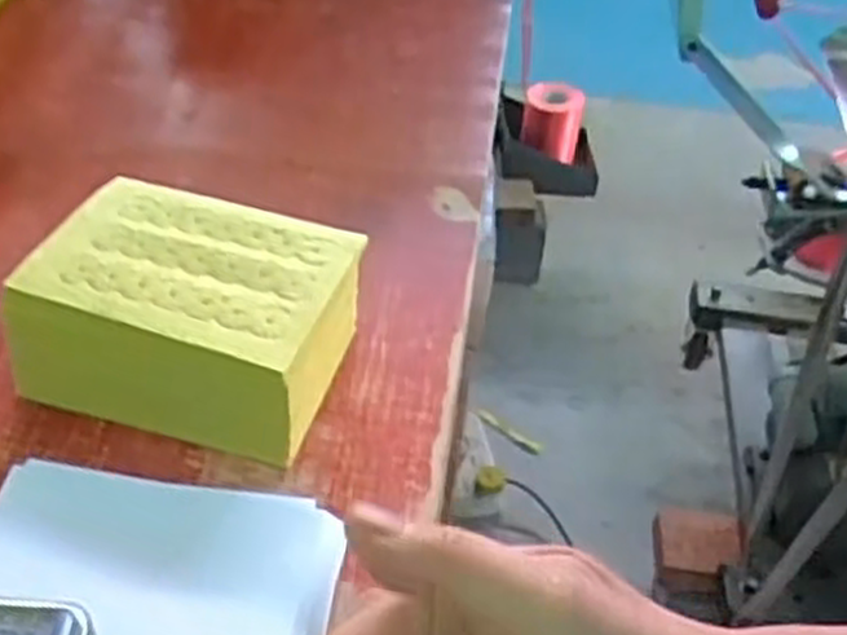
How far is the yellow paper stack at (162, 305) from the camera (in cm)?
55.4
